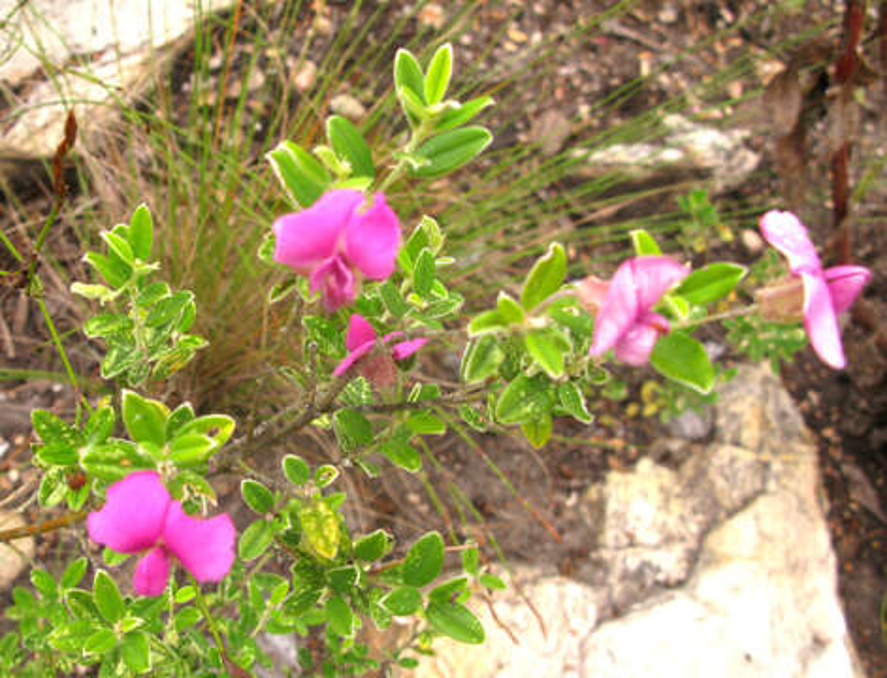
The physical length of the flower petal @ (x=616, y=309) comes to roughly 0.6 in.
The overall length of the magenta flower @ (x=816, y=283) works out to 1.0 in.
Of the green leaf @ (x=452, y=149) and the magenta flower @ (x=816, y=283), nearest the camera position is the magenta flower.
